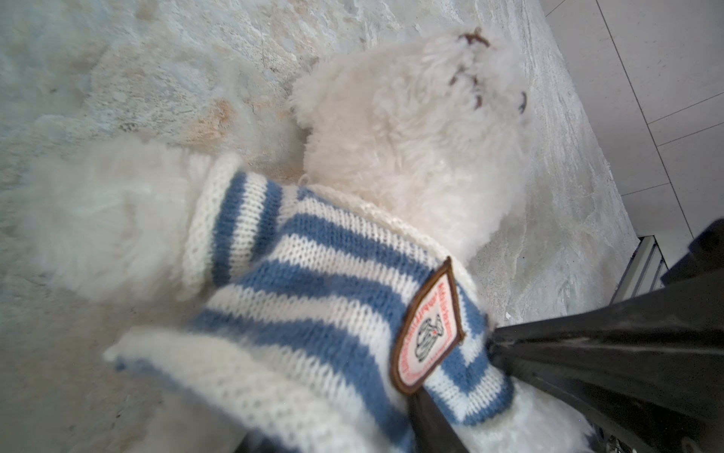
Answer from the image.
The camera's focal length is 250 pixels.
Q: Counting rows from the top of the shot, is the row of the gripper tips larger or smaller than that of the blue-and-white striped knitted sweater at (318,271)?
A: larger
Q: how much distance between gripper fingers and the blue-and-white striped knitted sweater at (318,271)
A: approx. 4.8 centimeters
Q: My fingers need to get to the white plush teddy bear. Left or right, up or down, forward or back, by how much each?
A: left by 2.7 centimeters, then up by 5.1 centimeters, then forward by 1.3 centimeters
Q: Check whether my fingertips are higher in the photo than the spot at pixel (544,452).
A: yes
